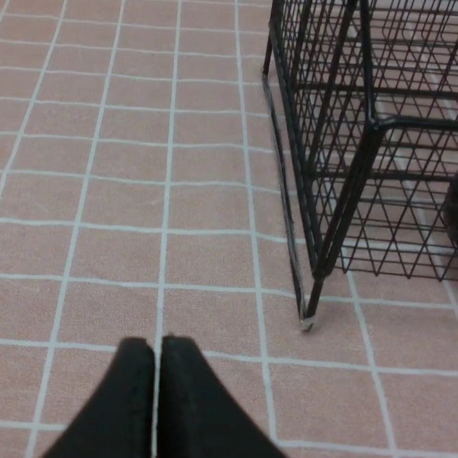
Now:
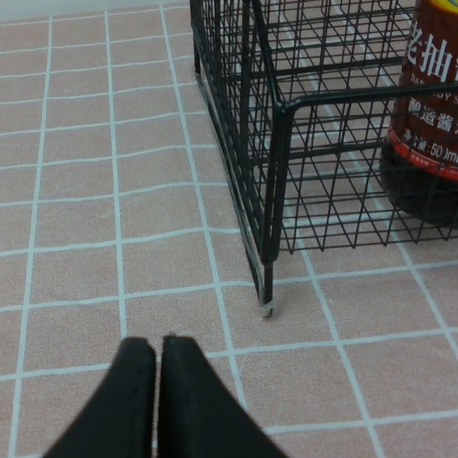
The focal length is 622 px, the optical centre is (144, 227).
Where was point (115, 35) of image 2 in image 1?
[186, 22]
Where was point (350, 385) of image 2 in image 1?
[380, 414]
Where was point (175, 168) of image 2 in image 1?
[230, 167]
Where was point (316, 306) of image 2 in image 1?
[355, 329]
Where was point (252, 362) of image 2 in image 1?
[285, 373]
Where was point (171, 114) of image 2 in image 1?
[232, 112]
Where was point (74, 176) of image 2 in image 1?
[129, 157]
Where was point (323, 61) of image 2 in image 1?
[394, 83]
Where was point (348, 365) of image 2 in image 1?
[381, 394]
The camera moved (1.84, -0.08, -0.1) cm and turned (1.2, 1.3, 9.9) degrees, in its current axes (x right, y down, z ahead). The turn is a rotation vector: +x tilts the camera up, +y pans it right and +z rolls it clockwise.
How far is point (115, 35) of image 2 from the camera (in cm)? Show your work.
Match in image 1: (186, 22)
Lens distortion: small
Corrected for the turn = (186, 22) rotated by (-1.2, -1.3, -9.9) degrees = (137, 33)
Shift in x = 137 - 115 = 22 px
Pixels from centre = 137 - 144 = -7 px
Depth = (focal length · move right - pixels from centre · move ahead) / shift = (622 · 1.84 - (-7) · (-0.1)) / 22 = (1144.48 - 0.7) / 22 = 1143.78 / 22 = 52.0 cm
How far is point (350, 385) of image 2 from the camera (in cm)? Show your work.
Match in image 1: (380, 414)
Lens distortion: small
Corrected for the turn = (380, 414) rotated by (-1.2, -1.3, -9.9) degrees = (395, 384)
Shift in x = 395 - 350 = 45 px
Pixels from centre = 395 - 144 = 251 px
Depth = (focal length · move right - pixels from centre · move ahead) / shift = (622 · 1.84 - 251 · (-0.1)) / 45 = (1144.48 - (-25.1)) / 45 = 1169.58 / 45 = 26.0 cm
